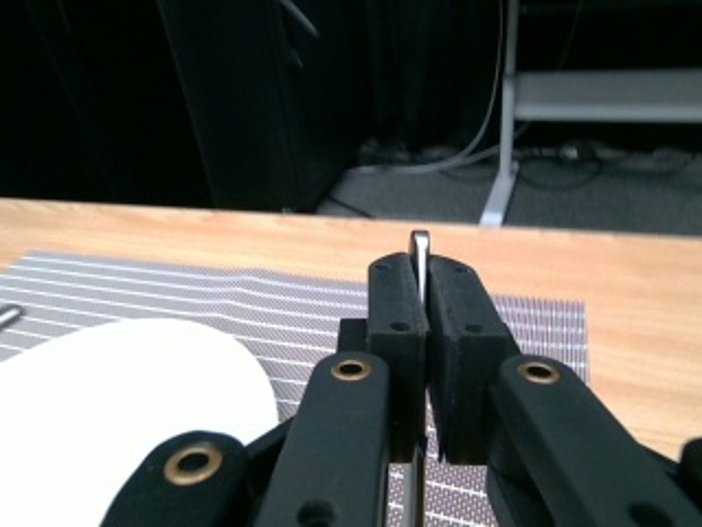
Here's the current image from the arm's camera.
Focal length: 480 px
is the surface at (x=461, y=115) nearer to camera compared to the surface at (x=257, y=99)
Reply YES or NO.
NO
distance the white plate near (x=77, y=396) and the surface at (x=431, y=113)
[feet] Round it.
6 feet
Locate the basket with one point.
This photo doesn't show any basket.
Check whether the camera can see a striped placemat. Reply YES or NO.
YES
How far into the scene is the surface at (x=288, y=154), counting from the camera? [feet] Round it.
5 feet
